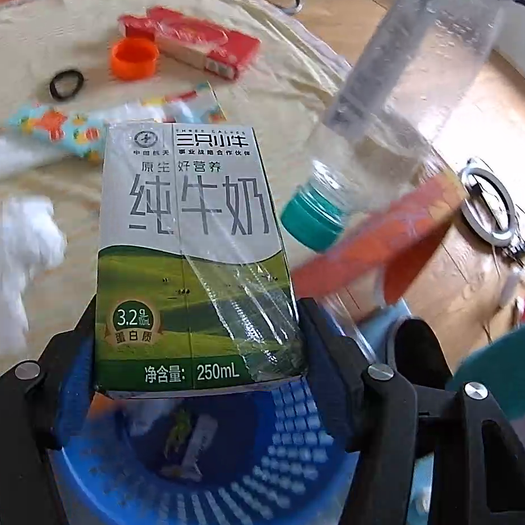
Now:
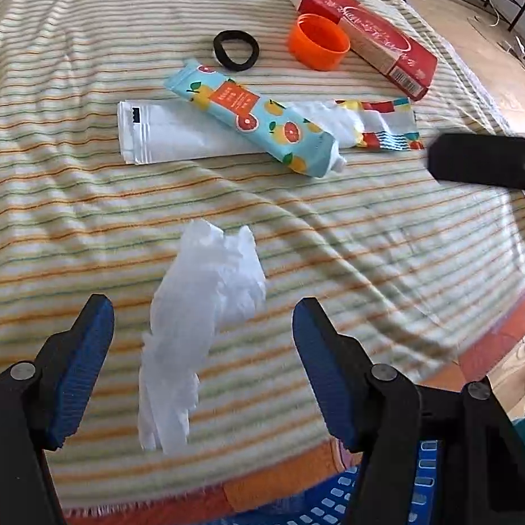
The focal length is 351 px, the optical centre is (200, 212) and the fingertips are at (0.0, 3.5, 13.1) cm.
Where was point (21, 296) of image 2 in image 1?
out of view
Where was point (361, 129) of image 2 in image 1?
[161, 117]
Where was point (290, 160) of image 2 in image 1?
[89, 154]
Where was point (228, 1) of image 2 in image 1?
[73, 44]
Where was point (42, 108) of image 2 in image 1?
out of view
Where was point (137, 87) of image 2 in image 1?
out of view
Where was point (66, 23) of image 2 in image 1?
out of view
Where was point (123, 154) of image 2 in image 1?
out of view
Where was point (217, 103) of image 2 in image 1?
[38, 128]
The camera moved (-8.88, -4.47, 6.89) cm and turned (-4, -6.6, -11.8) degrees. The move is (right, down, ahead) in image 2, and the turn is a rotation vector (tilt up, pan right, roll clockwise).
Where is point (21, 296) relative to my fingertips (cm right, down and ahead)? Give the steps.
Same point in image 1: out of view, so can't triangulate
Estimated depth ≈ 14.0 cm
Right of the camera ≈ -8.1 cm
Down from the camera ≈ 3.8 cm
Offset = (right, down, depth) − fingertips = (-8.1, 3.8, 14.0) − (0.0, 3.5, 13.1) = (-8.1, 0.3, 0.9) cm
Would closing now pinch that exact spot? no
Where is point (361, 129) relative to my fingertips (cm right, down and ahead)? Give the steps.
Same point in image 1: (161, 117)
Lens distortion: too large to triangulate
Estimated depth ≈ 21.2 cm
Right of the camera ≈ 10.7 cm
Down from the camera ≈ -5.6 cm
Offset = (right, down, depth) − fingertips = (10.7, -5.6, 21.2) − (0.0, 3.5, 13.1) = (10.7, -9.1, 8.1) cm
Would closing now pinch that exact spot? no
